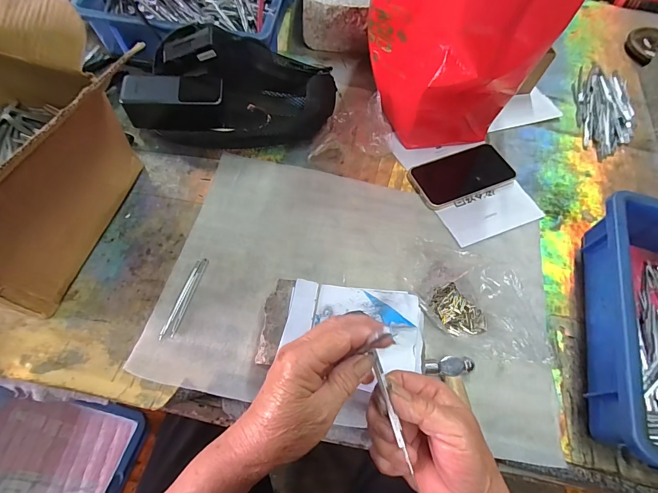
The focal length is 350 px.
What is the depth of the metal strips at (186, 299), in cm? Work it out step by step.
Edge pixels: (205, 258), (165, 337)
True span ≈ 10.1 cm
Apparent span = √((205 − 165)² + (337 − 258)²) = 89 px
Depth = focal length × true span / apparent span = 350 × 10.1 / 89 = 39.7 cm
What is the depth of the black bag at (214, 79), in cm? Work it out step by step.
Edge pixels: (127, 74), (310, 139)
True span ≈ 27.6 cm
Apparent span = √((310 − 127)² + (139 − 74)²) = 194 px
Depth = focal length × true span / apparent span = 350 × 27.6 / 194 = 49.8 cm
